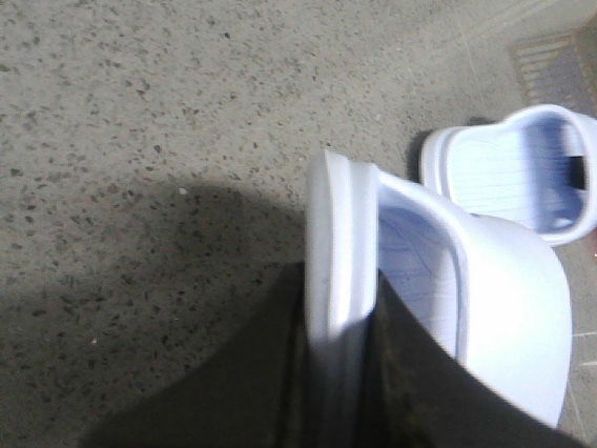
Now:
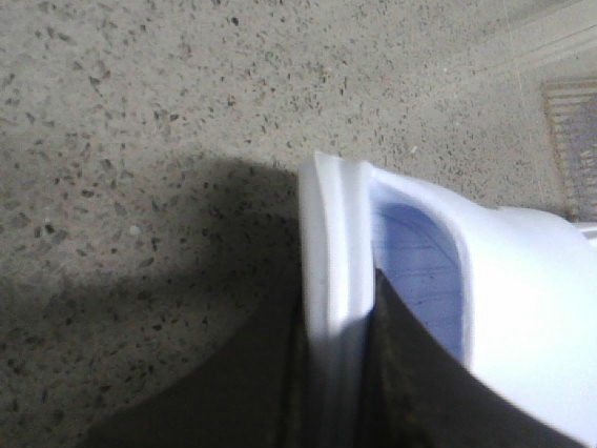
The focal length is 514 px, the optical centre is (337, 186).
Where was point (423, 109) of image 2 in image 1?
[382, 84]
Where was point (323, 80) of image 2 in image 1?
[298, 71]
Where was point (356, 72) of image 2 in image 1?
[324, 61]
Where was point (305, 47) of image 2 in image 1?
[281, 47]
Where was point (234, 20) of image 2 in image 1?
[226, 34]
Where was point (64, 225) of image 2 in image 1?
[138, 190]
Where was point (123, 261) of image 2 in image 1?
[178, 212]
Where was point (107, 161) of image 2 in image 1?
[157, 146]
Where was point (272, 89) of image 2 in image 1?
[261, 83]
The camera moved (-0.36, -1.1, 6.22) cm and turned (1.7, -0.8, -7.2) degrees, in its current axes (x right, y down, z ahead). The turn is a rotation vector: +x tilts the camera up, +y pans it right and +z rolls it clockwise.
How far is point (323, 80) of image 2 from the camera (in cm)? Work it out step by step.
Match in image 1: (298, 71)
Lens distortion: small
Without the rotation = (298, 71) rotated by (-1.7, 0.8, 7.2) degrees = (319, 83)
Parallax in x = 319 - 323 = -4 px, too small to triangulate
Estimated depth ≈ 20.8 cm
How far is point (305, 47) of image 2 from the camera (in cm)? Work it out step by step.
Match in image 1: (281, 47)
Lens distortion: small
Without the rotation = (281, 47) rotated by (-1.7, 0.8, 7.2) degrees = (305, 58)
Parallax in y = 58 - 47 = 11 px
Pixels from centre = 58 - 186 = -128 px
Depth = (focal length * move down - pixels from centre * move ahead) / parallax = (514 * (-1.1) - (-128) * 6.22) / 11 = (-565.4 - (-796.16)) / 11 = 230.76 / 11 = 21.0 cm
